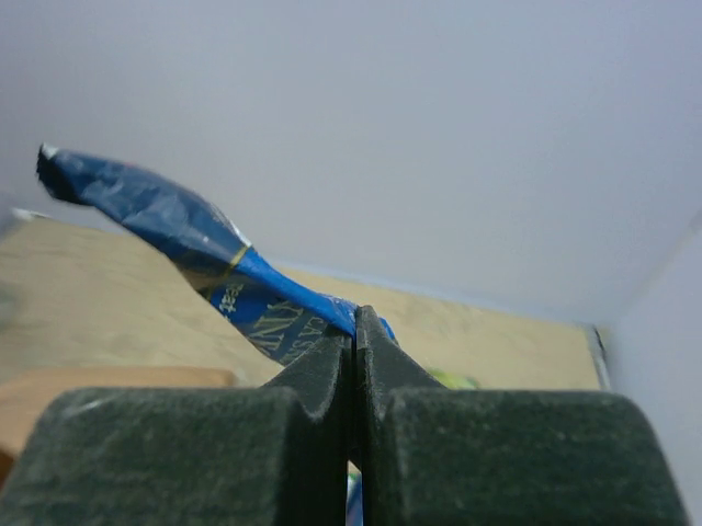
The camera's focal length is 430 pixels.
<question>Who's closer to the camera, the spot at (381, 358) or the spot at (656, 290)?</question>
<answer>the spot at (381, 358)</answer>
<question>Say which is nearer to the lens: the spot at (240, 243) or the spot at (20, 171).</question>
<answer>the spot at (240, 243)</answer>
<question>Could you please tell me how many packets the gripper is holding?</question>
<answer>The gripper is holding one packet.</answer>
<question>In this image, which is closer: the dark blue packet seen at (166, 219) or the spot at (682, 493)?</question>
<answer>the dark blue packet seen at (166, 219)</answer>
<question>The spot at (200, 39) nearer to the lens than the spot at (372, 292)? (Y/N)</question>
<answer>Y</answer>
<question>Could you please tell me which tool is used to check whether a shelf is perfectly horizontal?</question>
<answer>A spirit level.</answer>
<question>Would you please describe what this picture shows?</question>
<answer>A dark gripper holds a crumpled blue packet with pale lettering above a beige surface, with pale walls behind and to the right and a brown object at the left.</answer>
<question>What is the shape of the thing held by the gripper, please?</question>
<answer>It is long and fairly narrow, with a crumpled, slightly bent form.</answer>
